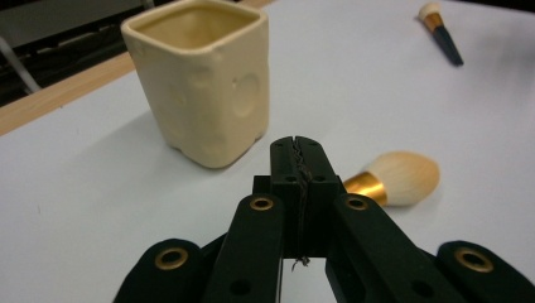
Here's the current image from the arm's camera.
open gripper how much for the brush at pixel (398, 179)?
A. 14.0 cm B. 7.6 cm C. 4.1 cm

C. 4.1 cm

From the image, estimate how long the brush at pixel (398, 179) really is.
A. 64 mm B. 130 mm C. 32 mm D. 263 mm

A. 64 mm

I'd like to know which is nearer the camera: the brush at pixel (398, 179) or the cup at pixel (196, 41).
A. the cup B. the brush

B. the brush

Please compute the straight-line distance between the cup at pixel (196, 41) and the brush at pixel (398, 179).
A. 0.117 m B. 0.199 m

B. 0.199 m

